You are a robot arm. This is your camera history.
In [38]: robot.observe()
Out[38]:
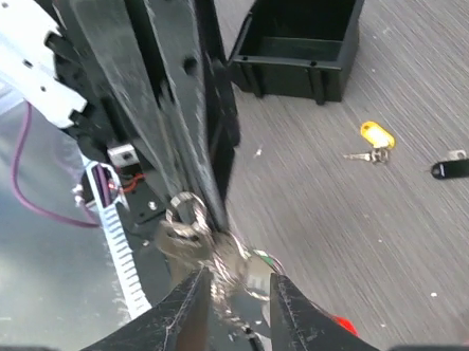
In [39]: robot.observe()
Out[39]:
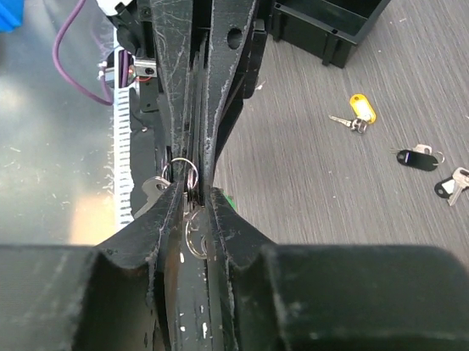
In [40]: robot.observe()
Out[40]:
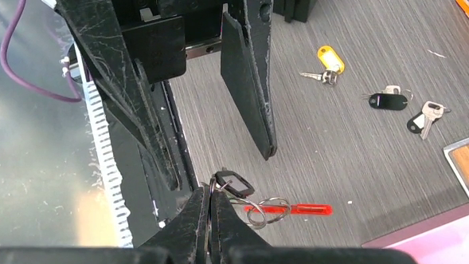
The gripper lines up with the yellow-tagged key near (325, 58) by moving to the right.
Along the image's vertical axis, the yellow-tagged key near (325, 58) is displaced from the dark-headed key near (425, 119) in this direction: up.
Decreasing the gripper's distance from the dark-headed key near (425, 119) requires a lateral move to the right.
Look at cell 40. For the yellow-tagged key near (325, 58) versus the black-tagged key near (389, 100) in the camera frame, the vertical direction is up.
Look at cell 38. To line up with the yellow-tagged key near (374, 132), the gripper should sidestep right.
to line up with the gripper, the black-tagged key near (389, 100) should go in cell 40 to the left.
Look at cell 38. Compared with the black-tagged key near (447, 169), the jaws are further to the left in the image.
